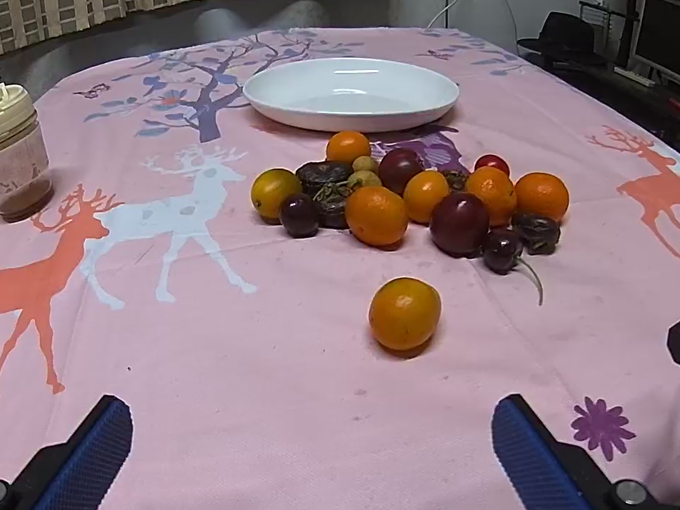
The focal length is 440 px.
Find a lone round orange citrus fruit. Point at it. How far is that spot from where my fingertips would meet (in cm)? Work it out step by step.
Where the fingertips would meet: pixel (310, 392), depth ≈ 13.1 cm
Lone round orange citrus fruit: pixel (403, 313), depth ≈ 20.9 cm
Ahead = object depth - fingertip depth = 20.9 - 13.1 = 7.8 cm
Right of the fingertips ≈ 4.5 cm
Down from the fingertips ≈ -1.7 cm
Distance = √(ahead² + right² + down²) = √(7.8² + 4.5² + (-1.7)²) = 9.2 cm
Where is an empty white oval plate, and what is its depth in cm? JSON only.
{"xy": [351, 94], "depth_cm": 52.8}
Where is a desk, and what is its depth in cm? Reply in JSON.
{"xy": [246, 451], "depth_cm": 18.0}
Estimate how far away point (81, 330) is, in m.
0.243
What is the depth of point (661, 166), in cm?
37.7
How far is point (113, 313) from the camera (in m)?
0.254
